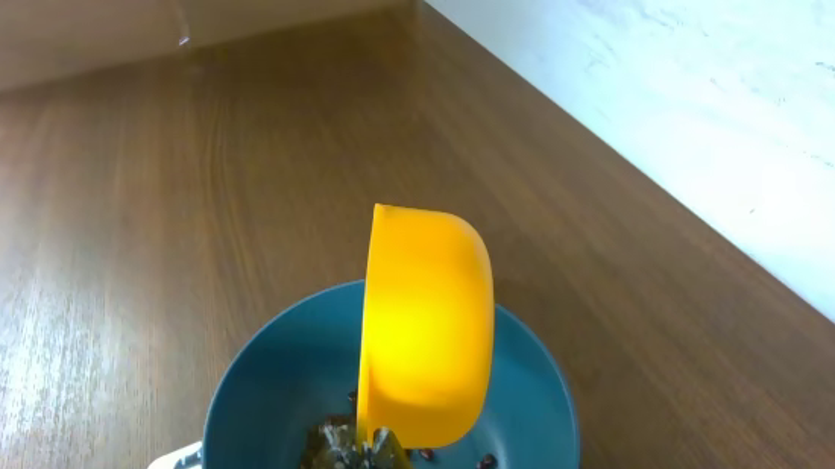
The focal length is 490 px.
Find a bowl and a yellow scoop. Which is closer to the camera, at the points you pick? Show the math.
Bowl: pixel (290, 377), depth ≈ 28.3 cm
Yellow scoop: pixel (428, 301), depth ≈ 11.1 cm
Comparison: 11.1 < 28.3
Closer to the camera: yellow scoop
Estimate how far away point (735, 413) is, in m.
0.314
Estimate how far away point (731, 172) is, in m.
0.398
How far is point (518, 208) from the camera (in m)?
0.469
